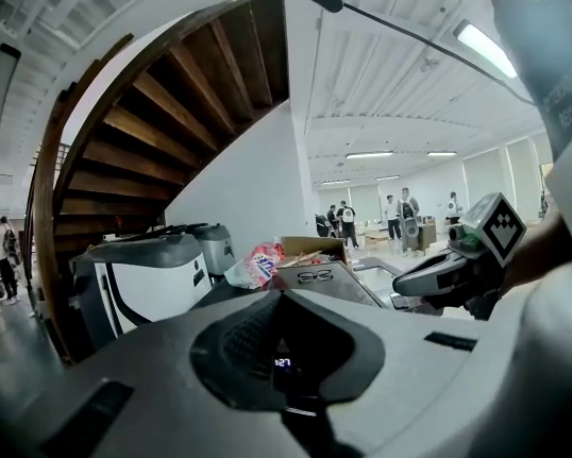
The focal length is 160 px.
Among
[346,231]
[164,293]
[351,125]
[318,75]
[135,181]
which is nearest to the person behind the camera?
[164,293]

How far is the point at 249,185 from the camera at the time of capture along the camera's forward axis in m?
1.691

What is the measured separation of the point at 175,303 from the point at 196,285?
15.2cm

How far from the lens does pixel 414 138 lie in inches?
112.05

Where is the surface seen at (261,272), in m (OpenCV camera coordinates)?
(-0.101, 0.179, 0.646)

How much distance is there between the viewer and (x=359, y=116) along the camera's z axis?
213.9 cm

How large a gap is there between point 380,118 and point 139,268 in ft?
11.133

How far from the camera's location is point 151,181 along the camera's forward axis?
1.306 m

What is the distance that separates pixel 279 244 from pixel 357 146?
12.128 ft

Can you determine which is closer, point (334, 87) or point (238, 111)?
point (238, 111)

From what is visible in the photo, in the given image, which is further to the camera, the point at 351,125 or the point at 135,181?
the point at 351,125

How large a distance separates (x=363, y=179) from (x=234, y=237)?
177.48 inches

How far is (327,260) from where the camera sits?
128.9cm

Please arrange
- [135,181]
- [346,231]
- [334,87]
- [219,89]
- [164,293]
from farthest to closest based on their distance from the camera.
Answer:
[346,231]
[334,87]
[135,181]
[219,89]
[164,293]

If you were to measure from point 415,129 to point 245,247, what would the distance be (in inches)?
142.15

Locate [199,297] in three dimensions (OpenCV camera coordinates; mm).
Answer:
(-420, 344, 709)

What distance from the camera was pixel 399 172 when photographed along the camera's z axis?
14.690 feet

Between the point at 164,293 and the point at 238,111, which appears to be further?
the point at 238,111

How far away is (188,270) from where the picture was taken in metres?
0.675

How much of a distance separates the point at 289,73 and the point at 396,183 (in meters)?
5.477

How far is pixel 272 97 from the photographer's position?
149.8 centimetres

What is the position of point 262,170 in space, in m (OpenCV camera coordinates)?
(-0.262, -0.645, 1.681)

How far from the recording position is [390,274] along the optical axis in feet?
3.853
